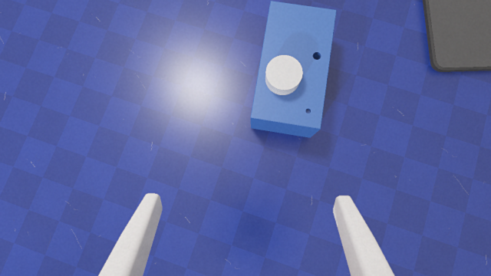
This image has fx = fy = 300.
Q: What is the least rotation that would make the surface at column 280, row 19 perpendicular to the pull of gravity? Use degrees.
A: 0
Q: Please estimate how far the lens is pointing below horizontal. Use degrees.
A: 81
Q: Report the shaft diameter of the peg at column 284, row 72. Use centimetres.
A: 3
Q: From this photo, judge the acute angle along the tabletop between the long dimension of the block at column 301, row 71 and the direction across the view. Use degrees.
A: 80
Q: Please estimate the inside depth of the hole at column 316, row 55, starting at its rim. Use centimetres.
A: 1
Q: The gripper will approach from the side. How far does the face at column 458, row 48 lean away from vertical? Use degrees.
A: 90
